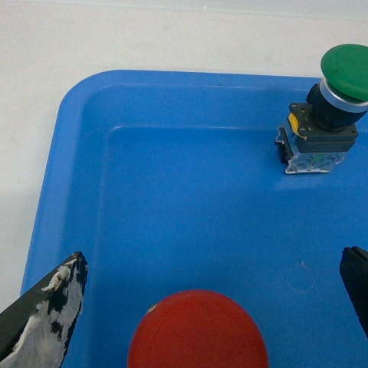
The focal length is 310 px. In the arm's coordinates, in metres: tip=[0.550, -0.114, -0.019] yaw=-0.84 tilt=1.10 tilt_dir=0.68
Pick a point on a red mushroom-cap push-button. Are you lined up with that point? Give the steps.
Red mushroom-cap push-button: pixel (197, 330)
Spot straight below the gripper: (195, 301)
Gap right in the image: about -0.008 m
Gap up in the image: about -0.022 m
Image right, in the arm's axes = (cos(yaw), sin(yaw)) = (cos(-0.84), sin(-0.84)) = (0.667, -0.745)
Image up, in the arm's axes = (-sin(yaw), cos(yaw)) = (0.745, 0.667)
Move = gap right * image right + gap up * image up = -0.008 * (0.667, -0.745) + (-0.022) * (0.745, 0.667) = (-0.022, -0.009) m
New position = tip + move = (0.550, -0.114) + (-0.022, -0.009) = (0.528, -0.123) m
Distance to move = sqrt((-0.022)^2 + (-0.009)^2) = 0.024 m
Lined up (within 0.02 m)? 0.024 >= 0.02, so no
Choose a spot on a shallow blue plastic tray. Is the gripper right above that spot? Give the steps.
Shallow blue plastic tray: pixel (169, 192)
Spot straight below the gripper: (195, 301)
Gap right in the image: about -0.015 m
Gap up in the image: about 0.063 m
Image right, in the arm's axes = (cos(yaw), sin(yaw)) = (cos(-0.84), sin(-0.84)) = (0.667, -0.745)
Image up, in the arm's axes = (-sin(yaw), cos(yaw)) = (0.745, 0.667)
Move = gap right * image right + gap up * image up = -0.015 * (0.667, -0.745) + 0.063 * (0.745, 0.667) = (0.037, 0.053) m
New position = tip + move = (0.550, -0.114) + (0.037, 0.053) = (0.587, -0.061) m
Distance to move = sqrt(0.037^2 + 0.053^2) = 0.065 m
Lined up (within 0.02 m)? 0.065 >= 0.02, so no
